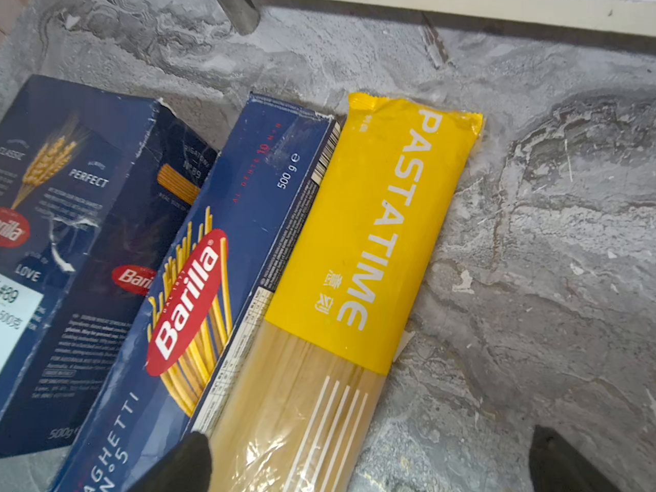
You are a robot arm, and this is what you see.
Between the slim Barilla box at 216,271 and the wider Barilla box at 41,229, which object is the closer one to the gripper's fingertips?
Answer: The slim Barilla box.
is the gripper on target to within 0.03 meters relative to the yellow PASTATIME bag at 365,229? Write 1 for yes and 0 for no.
Answer: 1
